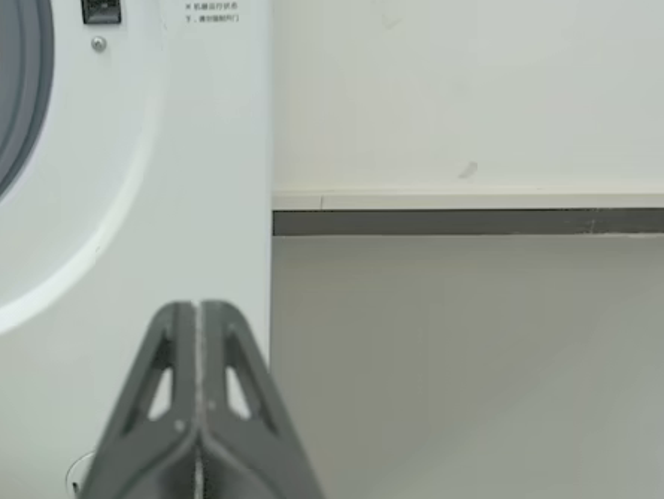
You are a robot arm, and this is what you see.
[request] what is distance of the point at (406,103) to the camera
Use mm. Tell me briefly.
[reply] It's about 1077 millimetres away.
[request] the depth at the point at (242,265), in mm? Tell me briefly.
[reply] That's 490 millimetres.
[request] Estimate the distance from the camera to the point at (396,333). Use mm. Tell me briefly.
[reply] I'd estimate 973 millimetres.
[request] In this picture, how far from the camera is the point at (481,257), in mm? Tell me briefly.
[reply] About 1138 millimetres.
[request] depth of the point at (354,465)
Use mm. Tell me briefly.
[reply] Close to 775 millimetres.
